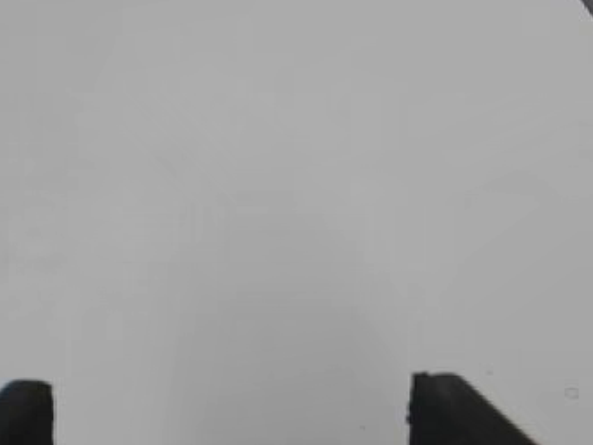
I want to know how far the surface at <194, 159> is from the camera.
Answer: Roughly 48 cm.
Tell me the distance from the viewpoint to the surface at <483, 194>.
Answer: 46 cm, roughly.
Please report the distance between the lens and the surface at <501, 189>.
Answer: The surface at <501, 189> sits about 46 cm away.
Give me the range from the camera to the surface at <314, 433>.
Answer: 38 cm, roughly.
